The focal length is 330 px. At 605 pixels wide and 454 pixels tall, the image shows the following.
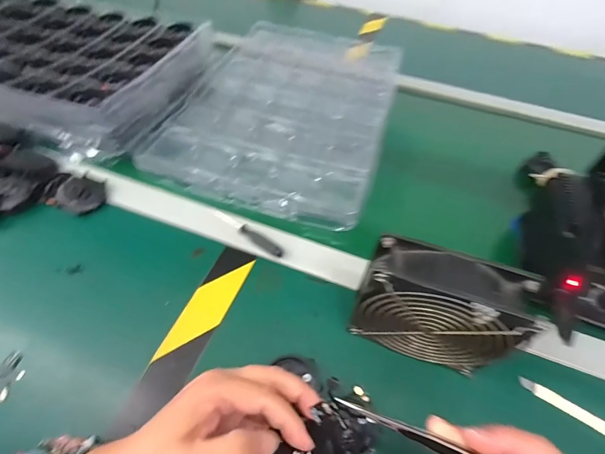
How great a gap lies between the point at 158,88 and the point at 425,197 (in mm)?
505

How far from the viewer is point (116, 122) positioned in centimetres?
43.0

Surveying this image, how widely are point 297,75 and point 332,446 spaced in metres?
0.571

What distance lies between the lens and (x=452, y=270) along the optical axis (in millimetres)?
238

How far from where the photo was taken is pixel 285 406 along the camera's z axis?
0.213 m

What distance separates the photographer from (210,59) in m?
0.594

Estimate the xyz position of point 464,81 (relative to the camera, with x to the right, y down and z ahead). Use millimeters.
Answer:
(432, -386, 874)

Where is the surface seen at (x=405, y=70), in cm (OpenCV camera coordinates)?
(27.2, -41.2, 86.9)

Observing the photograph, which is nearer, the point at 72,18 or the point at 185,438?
the point at 185,438

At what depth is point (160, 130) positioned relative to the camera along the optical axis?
1.596 feet

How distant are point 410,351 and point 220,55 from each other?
1.911 feet

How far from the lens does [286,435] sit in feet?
0.676

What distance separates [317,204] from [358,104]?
239 mm

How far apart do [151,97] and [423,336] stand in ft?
1.545

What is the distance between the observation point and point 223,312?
0.331 m

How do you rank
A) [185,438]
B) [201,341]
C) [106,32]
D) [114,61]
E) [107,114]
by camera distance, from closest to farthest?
[185,438] → [201,341] → [107,114] → [114,61] → [106,32]

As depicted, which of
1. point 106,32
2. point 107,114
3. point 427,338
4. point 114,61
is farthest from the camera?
point 106,32

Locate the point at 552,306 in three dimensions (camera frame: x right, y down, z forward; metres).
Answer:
(0.252, 0.080, 0.331)

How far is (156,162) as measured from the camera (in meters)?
0.470

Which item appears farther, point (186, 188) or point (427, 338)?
point (186, 188)

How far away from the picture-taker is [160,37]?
0.561 metres

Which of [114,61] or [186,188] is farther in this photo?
[114,61]

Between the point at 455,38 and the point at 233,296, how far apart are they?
0.852 metres
